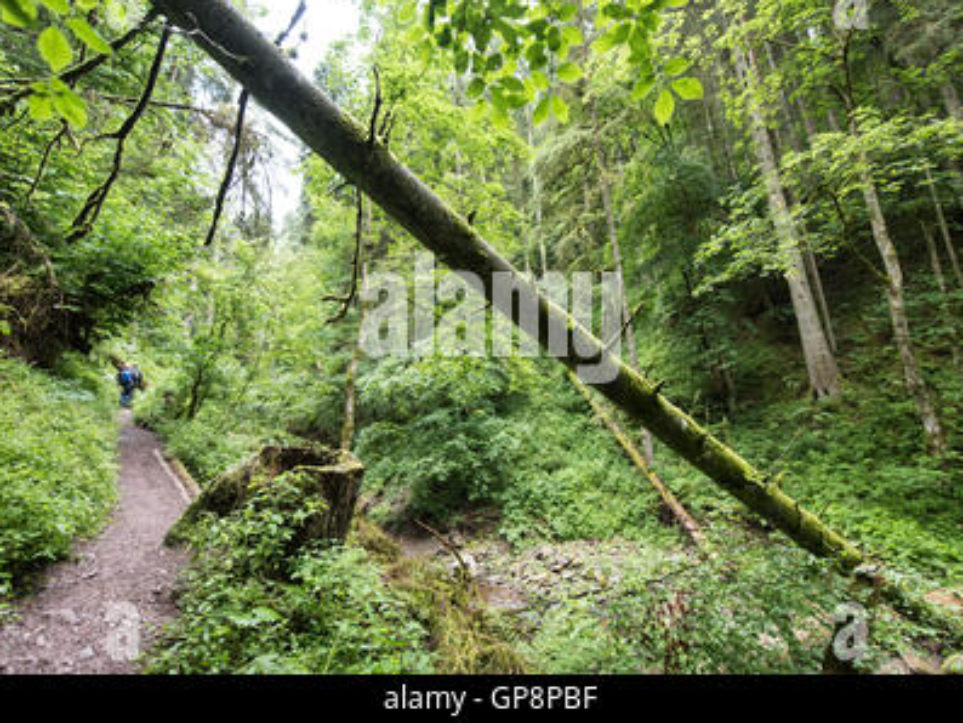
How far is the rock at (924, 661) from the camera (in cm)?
319.2
